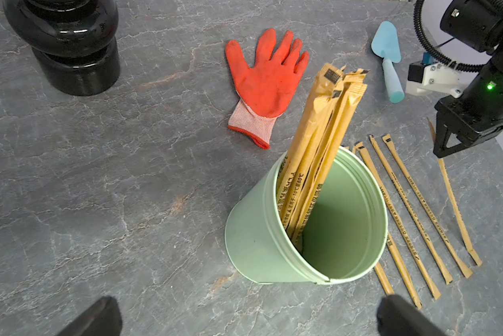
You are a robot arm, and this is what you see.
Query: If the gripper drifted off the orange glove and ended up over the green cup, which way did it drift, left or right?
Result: right
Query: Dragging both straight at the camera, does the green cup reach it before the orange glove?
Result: yes
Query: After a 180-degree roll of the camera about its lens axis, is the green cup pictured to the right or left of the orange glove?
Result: left
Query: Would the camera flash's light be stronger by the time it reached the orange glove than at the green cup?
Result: no
